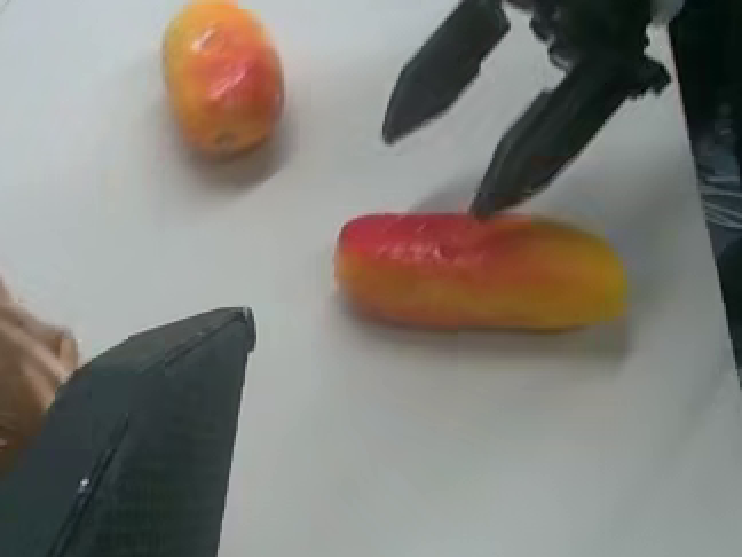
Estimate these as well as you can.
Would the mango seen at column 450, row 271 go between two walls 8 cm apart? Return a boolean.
true

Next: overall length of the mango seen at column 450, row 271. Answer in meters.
approximately 0.110 m

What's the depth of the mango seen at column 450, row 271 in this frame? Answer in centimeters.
approximately 34.0 cm

